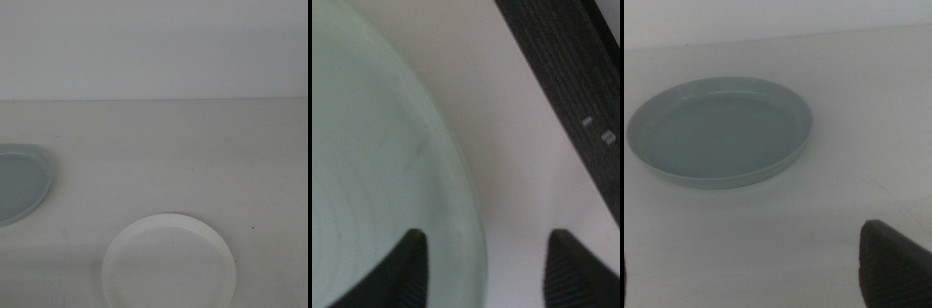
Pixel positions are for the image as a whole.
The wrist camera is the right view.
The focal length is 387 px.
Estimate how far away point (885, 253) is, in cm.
10.1
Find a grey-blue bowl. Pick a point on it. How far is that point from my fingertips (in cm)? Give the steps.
Where the fingertips would meet: pixel (745, 254), depth ≈ 11.9 cm
Grey-blue bowl: pixel (720, 129), depth ≈ 40.8 cm
Forward = object depth - fingertip depth = 40.8 - 11.9 = 28.9 cm
Right of the fingertips ≈ -1.6 cm
Down from the fingertips ≈ -5.7 cm
Distance = √(forward² + right² + down²) = √(28.9² + (-1.6)² + (-5.7)²) = 29.5 cm
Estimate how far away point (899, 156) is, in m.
0.354
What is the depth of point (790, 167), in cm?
35.3
